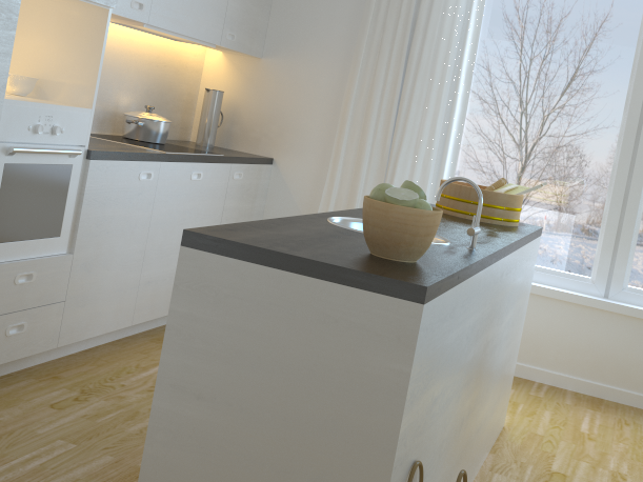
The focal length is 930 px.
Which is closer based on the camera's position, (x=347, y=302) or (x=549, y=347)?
(x=347, y=302)

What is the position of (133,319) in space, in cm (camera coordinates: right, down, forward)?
(-91, 38, 461)

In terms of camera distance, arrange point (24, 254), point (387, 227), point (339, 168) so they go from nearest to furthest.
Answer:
point (387, 227)
point (24, 254)
point (339, 168)

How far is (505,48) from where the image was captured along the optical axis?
539 centimetres

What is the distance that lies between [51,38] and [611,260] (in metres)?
3.26

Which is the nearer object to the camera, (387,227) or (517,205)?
(387,227)

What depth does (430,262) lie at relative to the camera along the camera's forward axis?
7.95 ft

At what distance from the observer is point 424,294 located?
2.04 metres

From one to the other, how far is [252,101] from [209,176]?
0.97 metres

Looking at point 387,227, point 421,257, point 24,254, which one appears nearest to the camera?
point 387,227

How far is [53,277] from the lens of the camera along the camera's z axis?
3.90 meters

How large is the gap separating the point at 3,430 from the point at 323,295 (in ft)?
5.67

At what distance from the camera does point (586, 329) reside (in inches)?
207

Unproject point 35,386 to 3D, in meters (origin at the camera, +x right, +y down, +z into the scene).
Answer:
(-1.14, 0.57, 3.83)

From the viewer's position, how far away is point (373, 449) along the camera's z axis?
210cm

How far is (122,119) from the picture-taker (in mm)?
5199

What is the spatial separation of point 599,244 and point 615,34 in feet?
3.96

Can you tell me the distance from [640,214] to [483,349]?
2.45 meters

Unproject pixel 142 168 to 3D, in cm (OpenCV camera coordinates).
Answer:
(-83, -34, 436)

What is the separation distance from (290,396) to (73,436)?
152cm

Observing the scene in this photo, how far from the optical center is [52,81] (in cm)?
396

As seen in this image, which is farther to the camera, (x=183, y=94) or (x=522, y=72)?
(x=183, y=94)

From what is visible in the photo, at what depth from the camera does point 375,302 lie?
6.81ft
